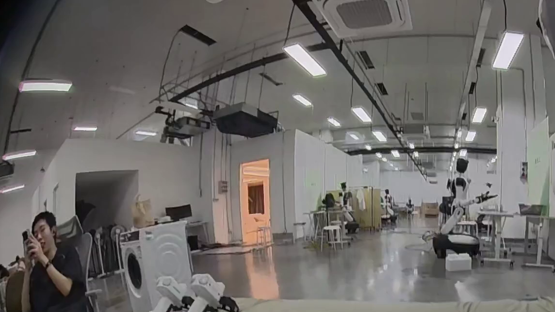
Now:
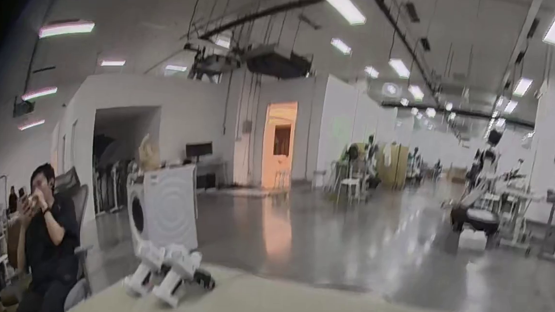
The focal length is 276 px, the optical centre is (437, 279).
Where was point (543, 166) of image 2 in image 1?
[511, 184]
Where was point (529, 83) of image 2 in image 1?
[484, 110]
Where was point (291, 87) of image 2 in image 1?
[260, 144]
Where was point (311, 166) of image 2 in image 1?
[289, 219]
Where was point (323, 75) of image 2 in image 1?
[290, 130]
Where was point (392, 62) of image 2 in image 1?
[353, 110]
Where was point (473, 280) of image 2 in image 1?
[465, 296]
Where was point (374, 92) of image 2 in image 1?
[338, 142]
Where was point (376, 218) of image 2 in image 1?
[359, 260]
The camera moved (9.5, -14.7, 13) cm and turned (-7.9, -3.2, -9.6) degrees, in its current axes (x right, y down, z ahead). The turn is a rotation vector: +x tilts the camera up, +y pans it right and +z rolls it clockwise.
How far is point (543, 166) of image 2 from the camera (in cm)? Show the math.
Match in image 1: (511, 184)
Lens distortion: too large to triangulate
Depth by eye ~ 508.6 cm
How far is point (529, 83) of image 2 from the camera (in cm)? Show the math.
Match in image 1: (484, 110)
Lens distortion: too large to triangulate
Depth by eye ~ 535.4 cm
